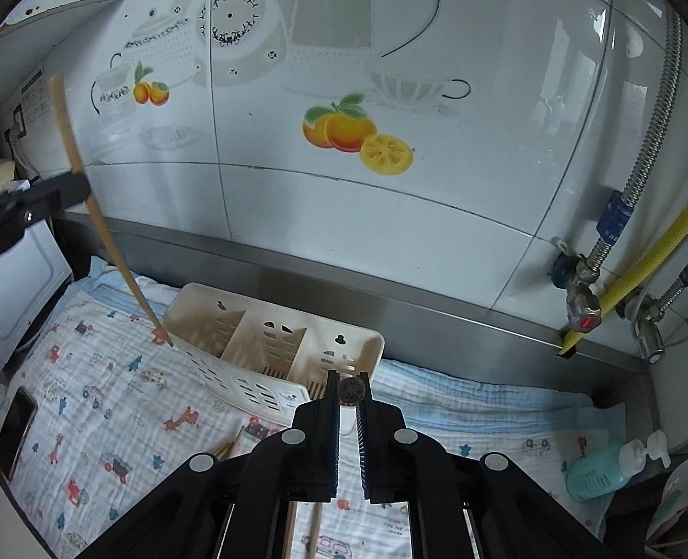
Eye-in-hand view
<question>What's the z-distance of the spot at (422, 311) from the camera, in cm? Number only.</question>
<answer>31.3</answer>
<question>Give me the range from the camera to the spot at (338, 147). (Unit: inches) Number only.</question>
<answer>9.6</answer>
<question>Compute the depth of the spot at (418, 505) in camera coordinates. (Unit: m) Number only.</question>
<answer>0.050</answer>
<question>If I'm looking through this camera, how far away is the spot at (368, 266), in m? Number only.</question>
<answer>0.330</answer>
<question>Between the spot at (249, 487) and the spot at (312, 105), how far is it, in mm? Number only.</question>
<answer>260</answer>
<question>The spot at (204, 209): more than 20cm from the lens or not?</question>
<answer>Yes</answer>
